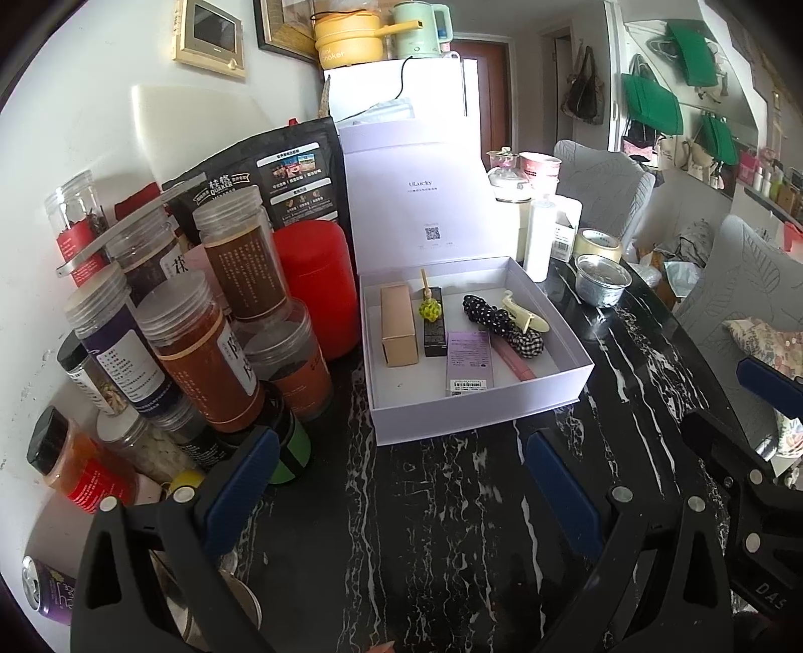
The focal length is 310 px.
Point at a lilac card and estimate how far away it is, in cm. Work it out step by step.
Position in the image: (470, 372)
Endpoints: (447, 363), (491, 362)
Size in pixels = √((491 - 447)² + (363 - 362)²) = 44 px
Actual size ≈ 4.8 cm
Distance from the camera = focal length × actual size / size in pixels = 310 × 4.8 / 44 = 33.8 cm
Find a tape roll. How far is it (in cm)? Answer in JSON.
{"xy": [589, 241], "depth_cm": 50.4}
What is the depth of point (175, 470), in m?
0.23
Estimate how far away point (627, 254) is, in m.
1.62
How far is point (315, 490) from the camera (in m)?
0.26
